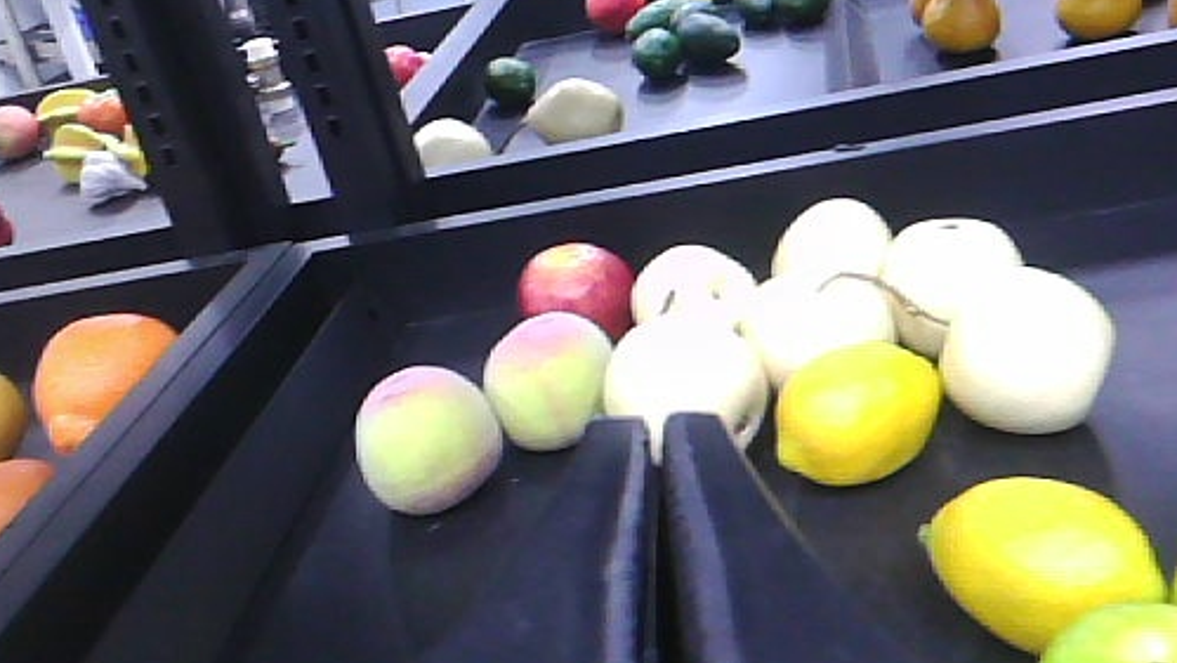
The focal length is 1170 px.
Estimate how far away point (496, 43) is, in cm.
148.5
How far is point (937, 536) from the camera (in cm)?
47.1
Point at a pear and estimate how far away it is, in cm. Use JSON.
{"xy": [1100, 3], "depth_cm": 109.1}
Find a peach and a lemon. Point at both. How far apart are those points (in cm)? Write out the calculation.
Peach: pixel (543, 369), depth ≈ 64.4 cm
Lemon: pixel (1031, 553), depth ≈ 43.5 cm
Offset in the image plane ≈ 20.3 cm
Depth offset = 64.4 − 43.5 = 20.9 cm
Total distance = √(offset in the image plane² + depth offset²) = √(20.3² + 20.9²) = 29.1 cm
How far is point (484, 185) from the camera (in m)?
0.929
